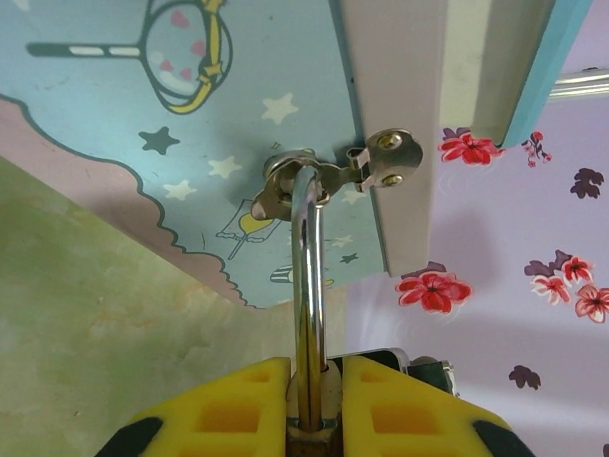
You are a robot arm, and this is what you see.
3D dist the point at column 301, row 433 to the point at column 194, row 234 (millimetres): 62
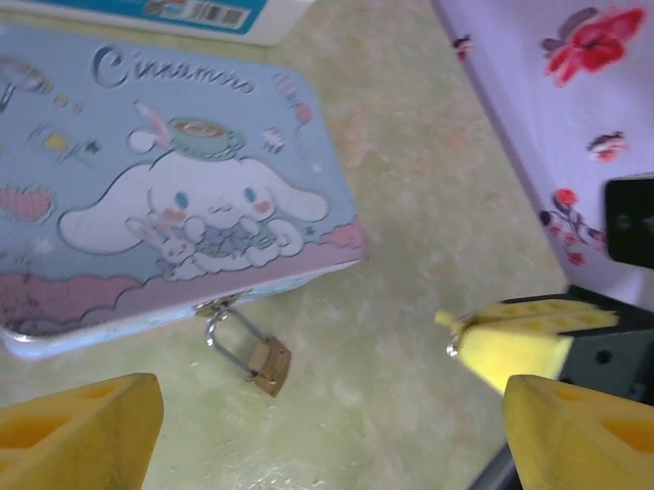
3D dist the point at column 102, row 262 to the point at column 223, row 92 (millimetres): 112
